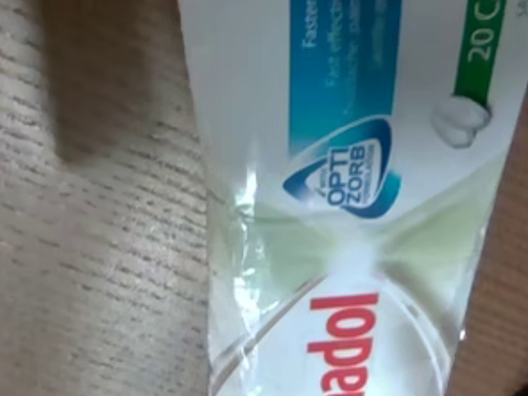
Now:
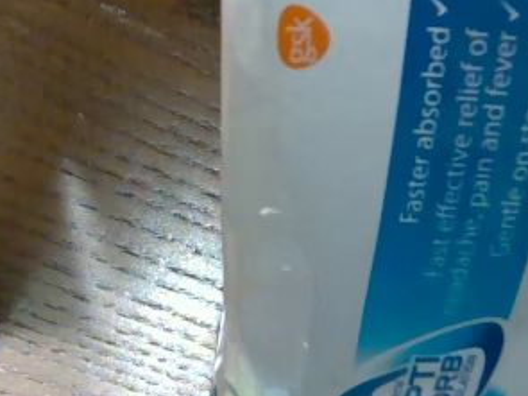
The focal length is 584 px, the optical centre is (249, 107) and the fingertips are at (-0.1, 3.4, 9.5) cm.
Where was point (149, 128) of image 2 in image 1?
out of view
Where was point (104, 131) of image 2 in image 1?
[107, 3]
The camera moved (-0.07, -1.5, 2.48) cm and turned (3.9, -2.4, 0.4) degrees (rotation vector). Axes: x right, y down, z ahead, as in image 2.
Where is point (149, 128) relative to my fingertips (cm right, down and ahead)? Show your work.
Match in image 1: out of view, so can't triangulate
Depth ≈ 8.5 cm
Right of the camera = (x - centre x) * depth / focal length = (149 - 249) * 8.5 / 584 = -1.5 cm
Down from the camera = (y - centre y) * depth / focal length = (128 - 107) * 8.5 / 584 = 0.3 cm
From the fingertips = (right, down, depth) - fingertips = (-1.5, 0.3, 8.5) - (-0.1, 3.4, 9.5) = (-1.4, -3.1, -1.0) cm
Is that point where the fingertips would close? no
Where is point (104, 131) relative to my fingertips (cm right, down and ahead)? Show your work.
Match in image 1: (107, 3)
Lens distortion: small
With the camera's turn undone = (107, 3) rotated by (-3.9, 2.4, -0.4) degrees = (133, 45)
Shift in y = 45 - 131 = -86 px
Pixels from centre = 45 - 107 = -62 px
Depth = (focal length * move down - pixels from centre * move ahead) / shift = (584 * (-1.5) - (-62) * 2.48) / (-86) = (-876 - (-153.76)) / (-86) = -722.24 / (-86) = 8.4 cm
Right of the camera = (x - centre x) * depth / focal length = (104 - 249) * 8.4 / 584 = -2.1 cm
Down from the camera = (y - centre y) * depth / focal length = (131 - 107) * 8.4 / 584 = 0.3 cm
From the fingertips = (right, down, depth) - fingertips = (-2.1, 0.3, 8.4) - (-0.1, 3.4, 9.5) = (-2.0, -3.1, -1.1) cm
Is that point where the fingertips would close? no
